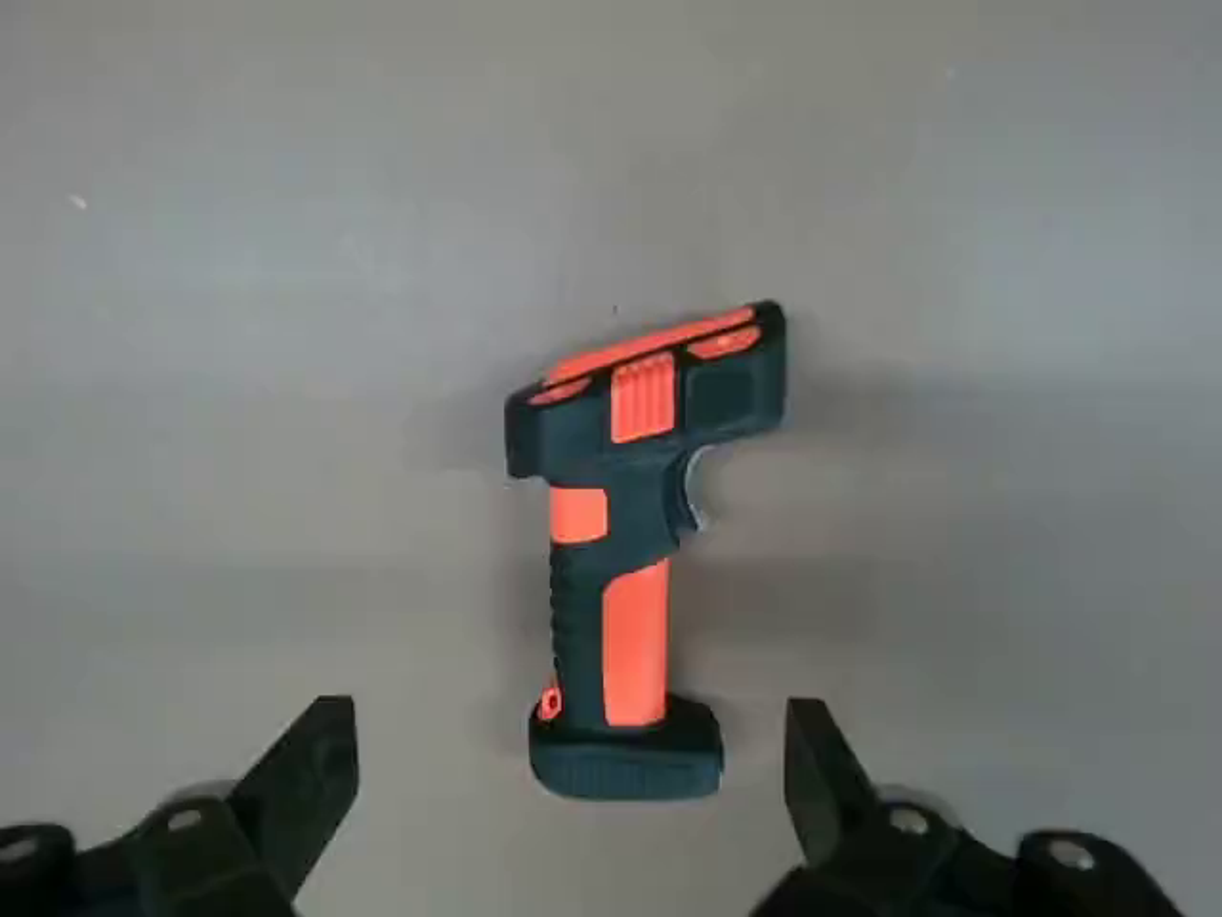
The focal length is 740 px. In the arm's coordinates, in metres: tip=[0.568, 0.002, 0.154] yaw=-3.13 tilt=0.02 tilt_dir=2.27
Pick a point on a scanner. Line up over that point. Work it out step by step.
Scanner: at (634, 640)
Spot straight below the gripper: (591, 568)
Gap right in the image ≈ 0.016 m
Gap up in the image ≈ -0.029 m
Image right, in the arm's axes = (cos(yaw), sin(yaw)) = (cos(-3.13), sin(-3.13)) = (-1.000, -0.012)
Image up, in the arm's axes = (-sin(yaw), cos(yaw)) = (0.012, -1.000)
Move = gap right × image right + gap up × image up = 0.016 × (-1.000, -0.012) + (-0.029) × (0.012, -1.000) = (-0.016, 0.029) m
New position = tip + move = (0.568, 0.002) + (-0.016, 0.029) = (0.552, 0.031) m
Length of the move = √((-0.016)² + 0.029²) = 0.033 m
Lined up before moving (within 0.02 m)? 0.033 ≥ 0.02, so no
